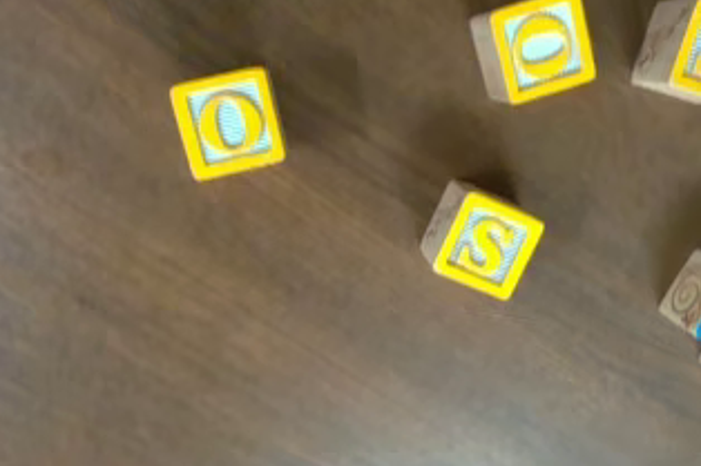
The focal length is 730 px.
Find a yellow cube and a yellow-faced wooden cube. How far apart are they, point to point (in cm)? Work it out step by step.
Yellow cube: at (226, 114), depth: about 22.9 cm
Yellow-faced wooden cube: at (485, 235), depth: about 25.1 cm
Difference across the image: about 9.2 cm
Depth difference = 25.1 - 22.9 = 2.2 cm
Total distance = sqrt(difference across the image^2 + depth difference^2) = sqrt(9.2^2 + 2.2^2) = 9.5 cm
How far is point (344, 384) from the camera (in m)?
0.295
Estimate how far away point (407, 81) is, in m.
0.263
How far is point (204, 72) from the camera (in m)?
0.253
